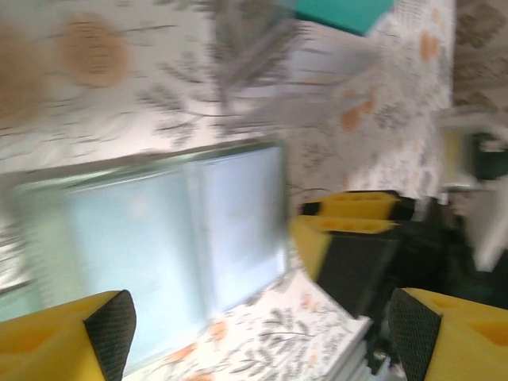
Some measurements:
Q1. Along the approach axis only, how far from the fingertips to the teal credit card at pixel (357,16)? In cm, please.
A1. 13.1 cm

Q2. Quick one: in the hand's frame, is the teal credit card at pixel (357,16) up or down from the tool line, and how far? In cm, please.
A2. Up: 8.5 cm

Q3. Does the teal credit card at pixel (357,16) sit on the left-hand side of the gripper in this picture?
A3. No

